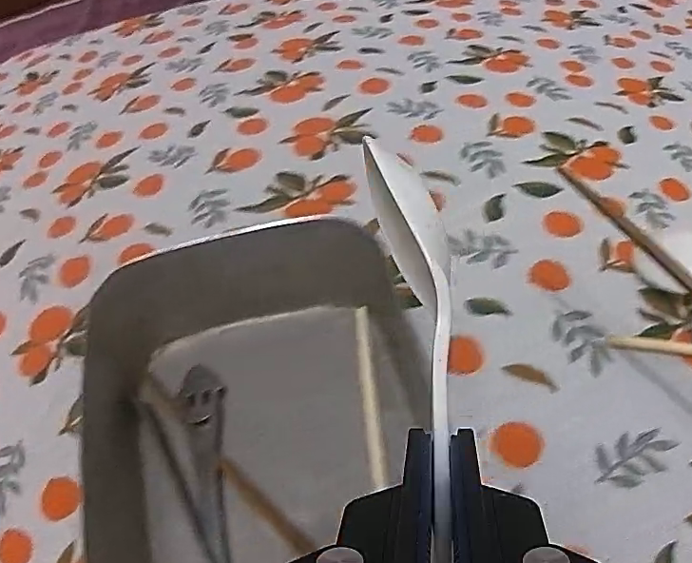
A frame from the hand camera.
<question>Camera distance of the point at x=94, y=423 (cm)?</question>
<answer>About 19 centimeters</answer>
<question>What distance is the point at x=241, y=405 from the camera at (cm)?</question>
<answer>About 24 centimeters</answer>
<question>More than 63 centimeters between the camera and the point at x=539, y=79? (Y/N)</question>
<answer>N</answer>
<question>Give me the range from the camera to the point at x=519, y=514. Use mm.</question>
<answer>About 91 millimeters</answer>
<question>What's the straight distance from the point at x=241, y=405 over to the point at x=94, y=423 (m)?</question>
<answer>About 0.07 meters</answer>
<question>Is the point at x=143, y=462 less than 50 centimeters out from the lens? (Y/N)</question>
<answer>Y</answer>
